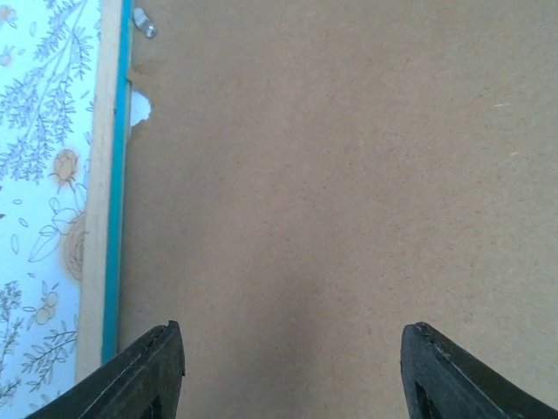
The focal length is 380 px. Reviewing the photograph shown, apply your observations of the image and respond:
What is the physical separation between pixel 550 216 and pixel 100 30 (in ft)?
0.84

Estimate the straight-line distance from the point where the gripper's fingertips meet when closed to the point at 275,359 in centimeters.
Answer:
8.1

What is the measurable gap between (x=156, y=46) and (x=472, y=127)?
17.2 centimetres

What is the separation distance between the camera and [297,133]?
7.04 inches

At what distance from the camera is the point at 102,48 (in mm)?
225

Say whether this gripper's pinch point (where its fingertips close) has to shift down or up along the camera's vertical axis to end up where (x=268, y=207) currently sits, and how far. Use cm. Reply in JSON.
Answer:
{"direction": "up", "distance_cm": 3.5}

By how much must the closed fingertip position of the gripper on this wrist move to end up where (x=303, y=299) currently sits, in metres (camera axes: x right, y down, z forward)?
(0.008, 0.006, 0.075)

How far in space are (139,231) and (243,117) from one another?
8.3cm

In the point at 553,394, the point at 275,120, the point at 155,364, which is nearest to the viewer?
the point at 155,364

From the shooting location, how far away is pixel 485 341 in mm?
146

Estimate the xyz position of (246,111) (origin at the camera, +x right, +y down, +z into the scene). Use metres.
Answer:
(-0.016, -0.049, 0.189)

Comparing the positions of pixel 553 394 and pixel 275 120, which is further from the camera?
pixel 275 120

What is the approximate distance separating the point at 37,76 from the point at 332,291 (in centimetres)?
24.1

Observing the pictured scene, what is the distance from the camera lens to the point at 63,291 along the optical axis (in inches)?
8.26

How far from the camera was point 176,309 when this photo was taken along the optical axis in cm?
18.7

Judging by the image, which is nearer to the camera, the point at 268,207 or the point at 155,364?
the point at 155,364

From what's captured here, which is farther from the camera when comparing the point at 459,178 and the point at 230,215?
the point at 230,215

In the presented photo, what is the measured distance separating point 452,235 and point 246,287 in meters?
0.10

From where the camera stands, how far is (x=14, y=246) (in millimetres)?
227

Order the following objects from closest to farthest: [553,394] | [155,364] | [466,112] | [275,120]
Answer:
[155,364] → [553,394] → [466,112] → [275,120]

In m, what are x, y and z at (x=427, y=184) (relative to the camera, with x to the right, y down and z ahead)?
(0.064, -0.011, 0.161)

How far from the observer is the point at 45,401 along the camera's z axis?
19.8 centimetres

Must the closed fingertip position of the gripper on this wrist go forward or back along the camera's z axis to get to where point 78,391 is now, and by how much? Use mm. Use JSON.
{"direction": "back", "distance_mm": 34}

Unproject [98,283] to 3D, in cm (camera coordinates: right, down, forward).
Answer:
(-9.3, 3.8, 19.5)

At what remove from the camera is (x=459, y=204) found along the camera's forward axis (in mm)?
157

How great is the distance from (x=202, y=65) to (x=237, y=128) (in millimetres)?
44

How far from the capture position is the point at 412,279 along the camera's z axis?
15.7cm
